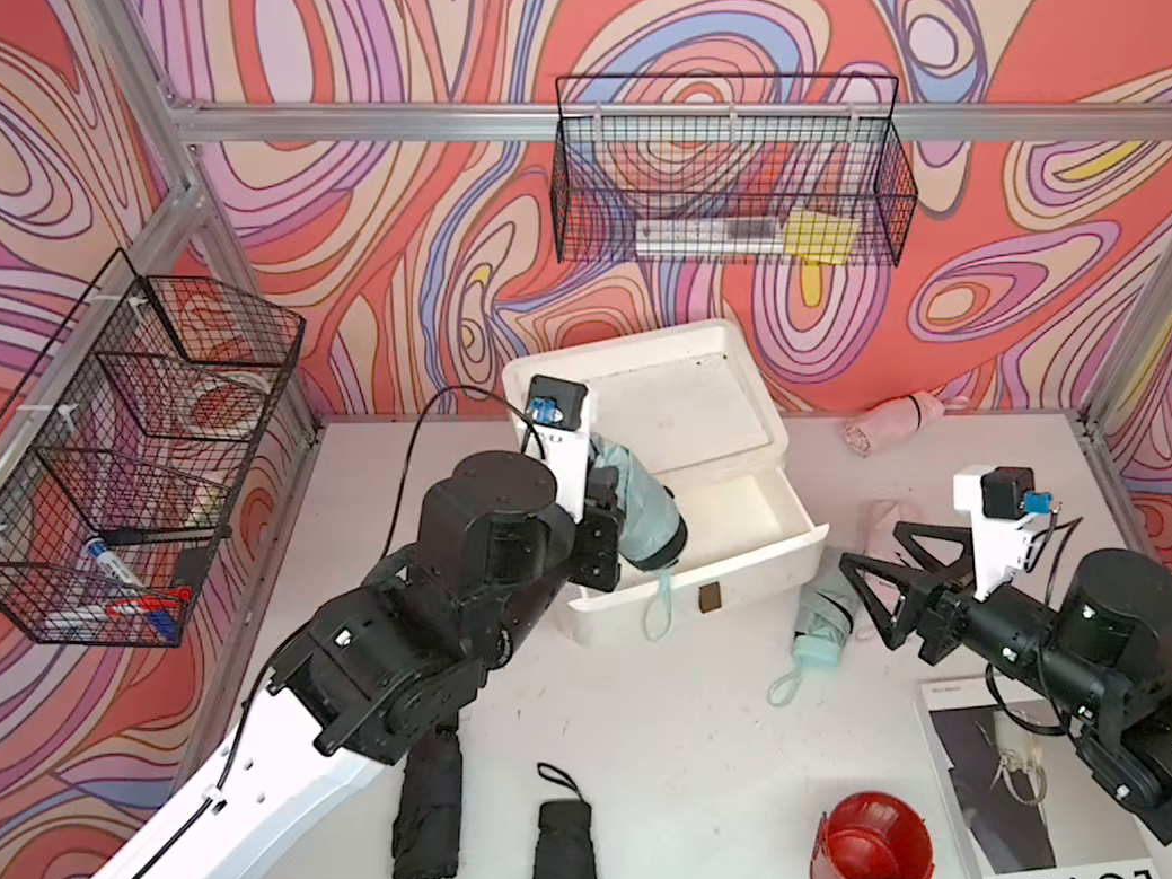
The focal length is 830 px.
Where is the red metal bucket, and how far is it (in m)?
(874, 852), 0.833 m
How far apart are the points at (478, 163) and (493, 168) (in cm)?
1.8
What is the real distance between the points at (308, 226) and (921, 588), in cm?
86.1
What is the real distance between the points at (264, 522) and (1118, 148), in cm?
119.3
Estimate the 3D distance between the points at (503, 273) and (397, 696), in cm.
77.9
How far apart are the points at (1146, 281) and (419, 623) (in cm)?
105.2
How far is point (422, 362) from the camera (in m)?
1.199
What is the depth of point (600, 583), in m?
0.570
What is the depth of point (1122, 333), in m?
1.161
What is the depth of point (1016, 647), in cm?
57.7
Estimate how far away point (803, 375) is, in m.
1.218
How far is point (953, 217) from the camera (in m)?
1.027
